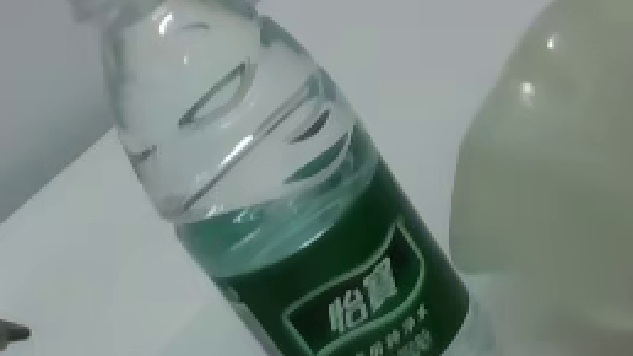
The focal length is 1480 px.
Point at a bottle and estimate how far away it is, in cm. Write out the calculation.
Position in the image: (251, 150)
Edge pixels: (183, 240), (354, 113)
Apparent size = √((354 - 183)² + (240 - 113)²) = 213 px
Real size ≈ 5.7 cm
Distance from the camera = focal length · real size / apparent size = 1480 · 5.7 / 213 = 39.6 cm
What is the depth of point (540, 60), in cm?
46.0
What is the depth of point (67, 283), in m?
0.696
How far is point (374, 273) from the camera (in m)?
0.398
